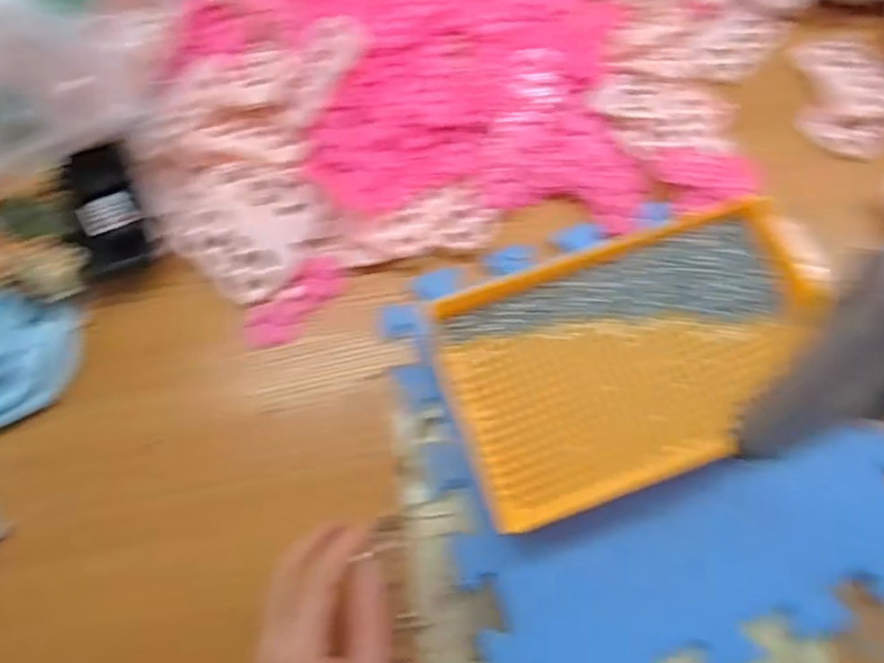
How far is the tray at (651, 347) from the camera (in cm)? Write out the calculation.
Edges: (452, 416), (830, 274)
Physical span ~ 26.2 cm
Span in pixels = sqrt((830 - 452)**2 + (416 - 274)**2) = 404 px
Focal length ~ 640 px
Distance = focal length * physical span / span in pixels = 640 * 26.2 / 404 = 41.5 cm
